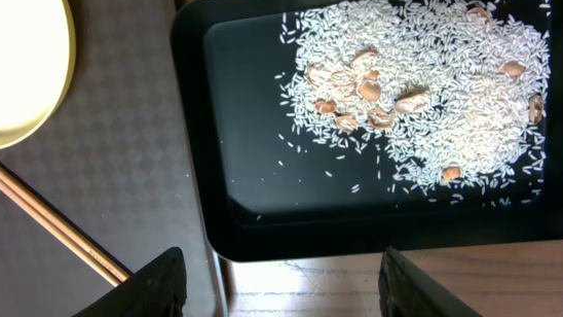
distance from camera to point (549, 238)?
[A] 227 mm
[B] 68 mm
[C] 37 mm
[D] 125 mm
[A] 227 mm
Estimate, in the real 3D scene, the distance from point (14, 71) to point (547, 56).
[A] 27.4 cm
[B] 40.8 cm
[B] 40.8 cm
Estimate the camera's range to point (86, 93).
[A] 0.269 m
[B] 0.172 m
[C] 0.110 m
[A] 0.269 m
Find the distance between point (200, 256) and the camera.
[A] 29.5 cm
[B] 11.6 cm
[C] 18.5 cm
[A] 29.5 cm
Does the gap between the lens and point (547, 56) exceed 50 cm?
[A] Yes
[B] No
[B] No
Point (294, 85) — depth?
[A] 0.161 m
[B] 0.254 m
[B] 0.254 m
